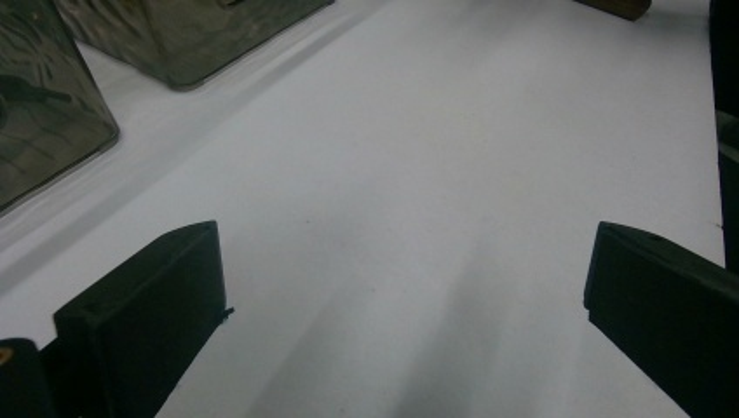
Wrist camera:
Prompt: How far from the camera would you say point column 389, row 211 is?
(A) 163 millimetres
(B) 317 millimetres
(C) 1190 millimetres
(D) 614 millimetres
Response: A

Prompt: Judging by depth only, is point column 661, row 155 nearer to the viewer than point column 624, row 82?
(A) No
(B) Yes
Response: B

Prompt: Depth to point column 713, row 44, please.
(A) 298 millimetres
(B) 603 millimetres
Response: A

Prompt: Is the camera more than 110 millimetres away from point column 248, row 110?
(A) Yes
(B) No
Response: A

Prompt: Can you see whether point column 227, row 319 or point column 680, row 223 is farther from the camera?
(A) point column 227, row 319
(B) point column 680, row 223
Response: B

